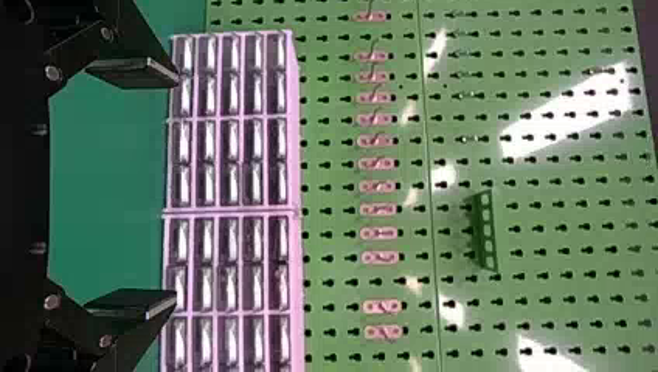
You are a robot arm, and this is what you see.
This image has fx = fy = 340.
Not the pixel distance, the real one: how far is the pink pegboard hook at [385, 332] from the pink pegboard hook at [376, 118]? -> 45.3cm
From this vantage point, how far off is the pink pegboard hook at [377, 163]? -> 73.0cm
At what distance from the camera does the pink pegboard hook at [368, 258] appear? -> 70.3cm
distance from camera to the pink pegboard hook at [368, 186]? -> 72.3cm
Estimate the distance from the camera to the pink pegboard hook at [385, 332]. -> 67.9cm
